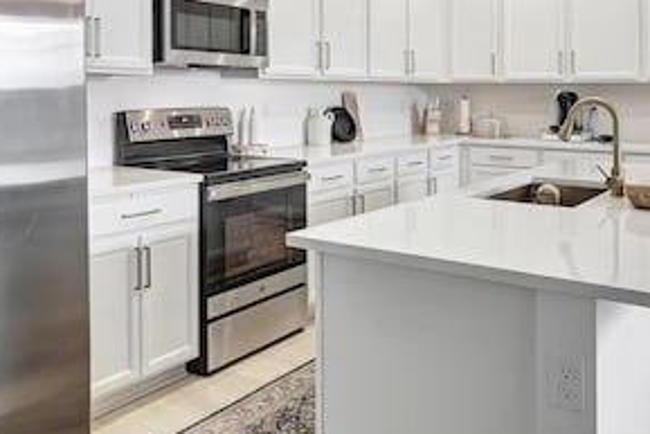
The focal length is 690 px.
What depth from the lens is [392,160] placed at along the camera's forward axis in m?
4.46

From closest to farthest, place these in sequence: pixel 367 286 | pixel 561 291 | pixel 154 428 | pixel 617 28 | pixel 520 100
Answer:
1. pixel 561 291
2. pixel 367 286
3. pixel 154 428
4. pixel 617 28
5. pixel 520 100

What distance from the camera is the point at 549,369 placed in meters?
1.47

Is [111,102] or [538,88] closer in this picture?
[111,102]

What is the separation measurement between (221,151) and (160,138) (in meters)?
0.47

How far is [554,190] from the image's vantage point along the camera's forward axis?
249 centimetres

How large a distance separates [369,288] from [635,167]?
1834 millimetres

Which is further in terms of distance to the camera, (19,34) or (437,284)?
(19,34)

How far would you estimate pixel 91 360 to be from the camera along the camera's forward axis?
262cm

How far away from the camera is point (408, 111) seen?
19.1 feet

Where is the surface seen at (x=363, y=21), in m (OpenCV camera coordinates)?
(0.27, -1.36, 4.59)

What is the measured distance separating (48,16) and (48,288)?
89 cm

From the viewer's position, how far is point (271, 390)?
3.11 metres

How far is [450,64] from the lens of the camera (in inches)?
217

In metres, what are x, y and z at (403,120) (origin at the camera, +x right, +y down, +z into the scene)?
(0.68, -0.84, 5.76)

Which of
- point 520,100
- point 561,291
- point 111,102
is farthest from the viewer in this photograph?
point 520,100

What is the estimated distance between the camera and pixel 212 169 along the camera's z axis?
3.31 metres

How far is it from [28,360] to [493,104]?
437 cm

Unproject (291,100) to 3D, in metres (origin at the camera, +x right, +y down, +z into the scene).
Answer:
(-0.22, -0.79, 4.50)

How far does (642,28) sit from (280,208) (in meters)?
2.97

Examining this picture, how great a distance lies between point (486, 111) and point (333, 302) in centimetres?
430

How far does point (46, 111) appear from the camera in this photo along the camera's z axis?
2.24 metres
